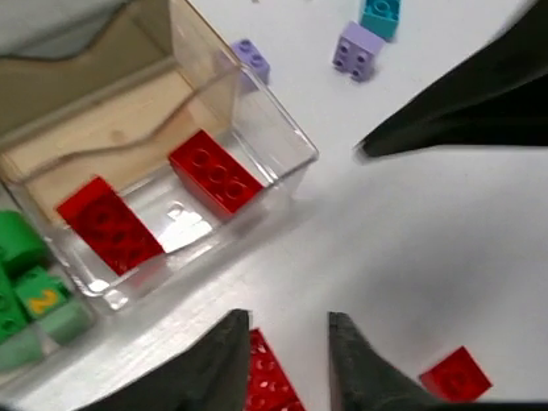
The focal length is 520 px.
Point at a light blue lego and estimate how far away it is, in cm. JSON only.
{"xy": [382, 3], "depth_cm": 43.9}
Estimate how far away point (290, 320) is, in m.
0.346
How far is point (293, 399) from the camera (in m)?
0.310
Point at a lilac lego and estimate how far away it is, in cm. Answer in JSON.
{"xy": [358, 46], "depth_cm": 40.4}
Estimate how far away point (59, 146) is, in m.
0.362
